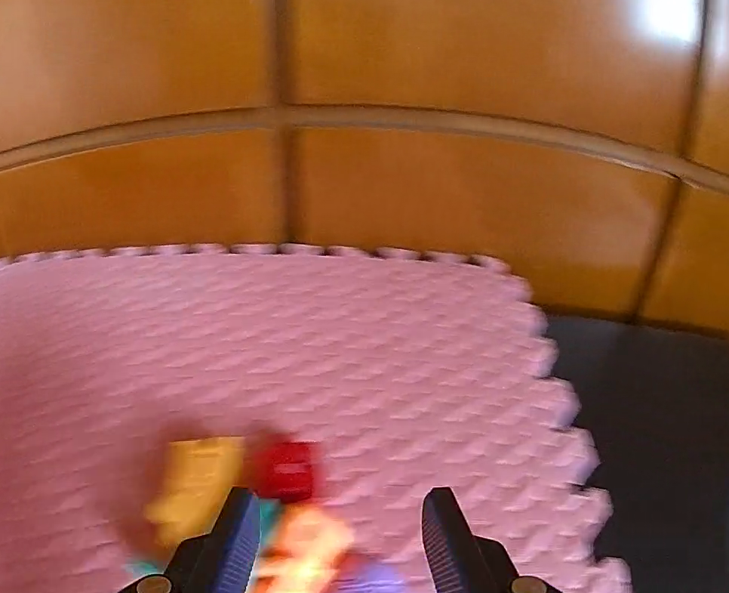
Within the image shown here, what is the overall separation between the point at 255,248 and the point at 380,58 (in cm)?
20.9

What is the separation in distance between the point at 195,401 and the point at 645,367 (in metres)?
0.362

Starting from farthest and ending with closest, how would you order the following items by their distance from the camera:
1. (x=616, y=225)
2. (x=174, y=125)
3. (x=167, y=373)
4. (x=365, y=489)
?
(x=616, y=225) > (x=174, y=125) > (x=167, y=373) > (x=365, y=489)

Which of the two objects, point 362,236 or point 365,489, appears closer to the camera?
point 365,489

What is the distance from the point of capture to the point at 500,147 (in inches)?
15.17

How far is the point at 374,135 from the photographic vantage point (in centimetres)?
38.5

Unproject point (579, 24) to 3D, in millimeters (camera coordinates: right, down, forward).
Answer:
(181, -239, 317)

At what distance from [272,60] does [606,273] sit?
379mm

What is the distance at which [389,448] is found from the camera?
0.251 metres

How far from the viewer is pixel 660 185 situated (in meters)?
0.387

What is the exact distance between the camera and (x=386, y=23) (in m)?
0.330

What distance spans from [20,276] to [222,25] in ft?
1.060

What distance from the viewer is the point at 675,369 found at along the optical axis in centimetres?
35.6

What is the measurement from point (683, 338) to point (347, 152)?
380mm

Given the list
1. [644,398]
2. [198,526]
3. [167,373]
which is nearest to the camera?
[198,526]

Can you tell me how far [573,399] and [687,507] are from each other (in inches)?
4.50

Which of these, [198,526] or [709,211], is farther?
[709,211]

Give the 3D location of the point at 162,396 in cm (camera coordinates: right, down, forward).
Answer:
(-13.0, 6.1, 27.3)

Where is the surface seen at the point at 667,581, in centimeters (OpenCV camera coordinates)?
(17.5, 14.8, 18.3)

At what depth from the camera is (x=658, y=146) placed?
0.366m

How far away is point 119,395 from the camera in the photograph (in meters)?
0.271

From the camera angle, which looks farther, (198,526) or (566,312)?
(566,312)

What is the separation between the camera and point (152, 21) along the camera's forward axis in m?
0.320
